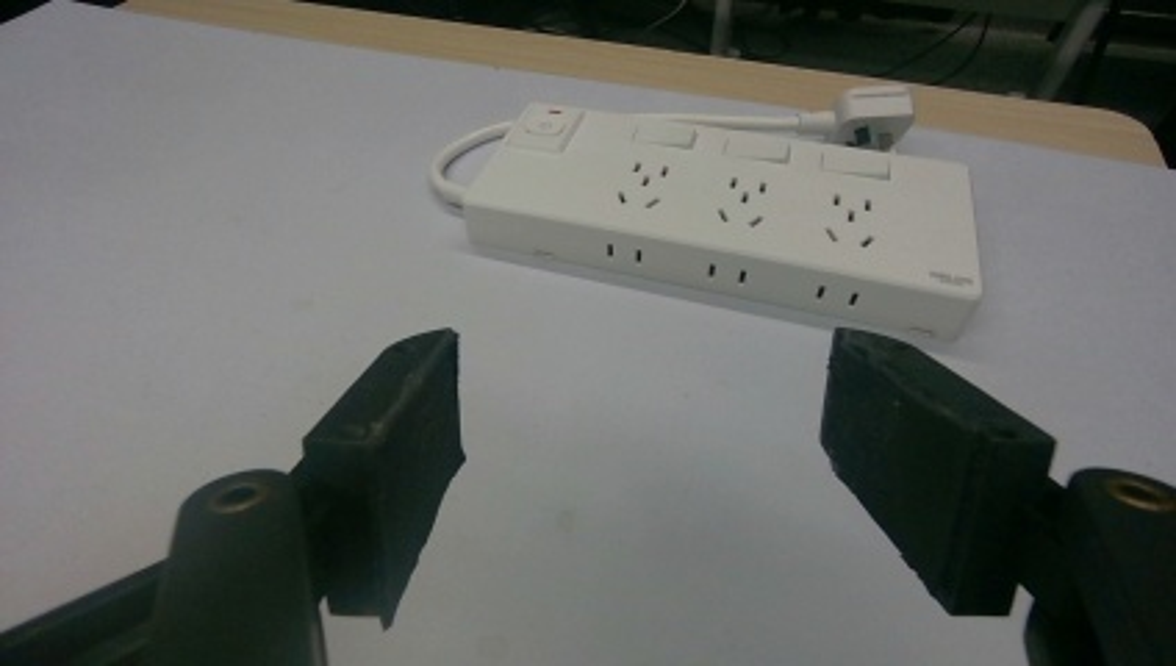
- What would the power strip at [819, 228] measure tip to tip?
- It's about 20.9 centimetres long.
